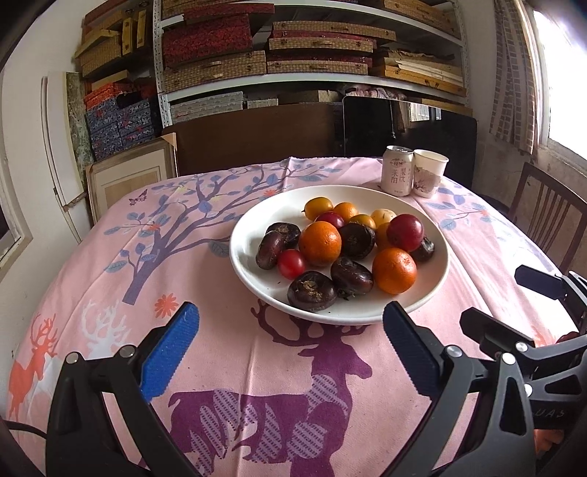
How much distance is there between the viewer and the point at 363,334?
0.180 meters

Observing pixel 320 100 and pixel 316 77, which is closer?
pixel 316 77

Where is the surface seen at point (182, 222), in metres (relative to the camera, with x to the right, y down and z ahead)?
(-0.184, -0.032, 0.354)

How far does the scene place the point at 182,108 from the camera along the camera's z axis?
0.940 m

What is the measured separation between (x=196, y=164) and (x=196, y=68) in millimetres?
518

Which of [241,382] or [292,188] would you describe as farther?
[292,188]

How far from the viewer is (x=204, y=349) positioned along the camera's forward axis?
17.4 centimetres

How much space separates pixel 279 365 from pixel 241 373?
0.104 feet

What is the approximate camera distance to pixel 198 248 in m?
0.291

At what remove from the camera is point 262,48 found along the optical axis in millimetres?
807

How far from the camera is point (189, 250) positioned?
0.289 m

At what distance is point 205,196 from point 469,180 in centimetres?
155.9

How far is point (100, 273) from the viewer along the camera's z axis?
0.250 m

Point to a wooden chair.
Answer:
(547, 217)

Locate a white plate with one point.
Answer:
[253, 272]

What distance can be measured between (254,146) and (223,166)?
0.187 metres

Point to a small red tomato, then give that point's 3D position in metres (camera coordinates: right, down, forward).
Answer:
[291,263], at (0.000, 0.021, 0.217)

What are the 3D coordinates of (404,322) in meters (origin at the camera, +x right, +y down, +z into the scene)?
(0.050, 0.036, 0.087)

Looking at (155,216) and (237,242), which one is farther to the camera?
(155,216)

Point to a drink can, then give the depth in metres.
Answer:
(396, 170), 0.368 metres

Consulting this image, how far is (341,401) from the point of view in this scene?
0.133 metres

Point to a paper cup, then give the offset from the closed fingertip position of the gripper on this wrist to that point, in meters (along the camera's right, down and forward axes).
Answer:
(429, 171), offset (0.260, -0.165, 0.220)
